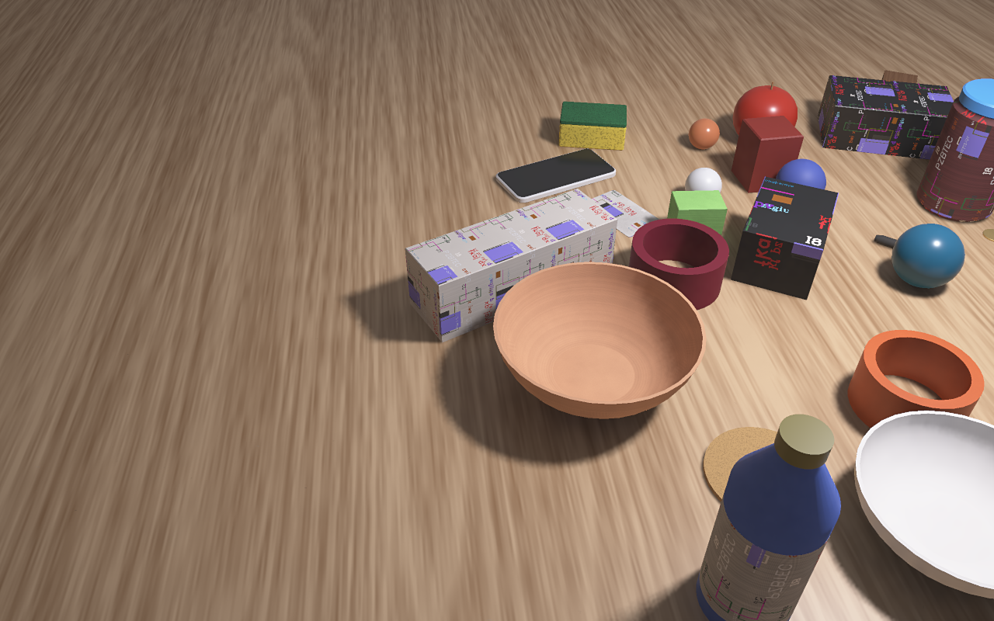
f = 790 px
Query: is the plug at (885, 241) nearer to camera compared to the bowl at (599, 338)
Format: JSON
Result: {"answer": false}
Query: how far away is the box at (784, 237) from the camera in this shot
(Unit: mm) Roughly is fine. Format: JSON
Result: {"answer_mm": 788}
Query: i need the depth for the sponge at (592, 126)
(Unit: mm) Roughly is fine. Format: JSON
Result: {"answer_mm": 1032}
Query: Depth reading at the point at (651, 538)? (Unit: mm) Roughly is fine. Format: JSON
Result: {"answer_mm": 602}
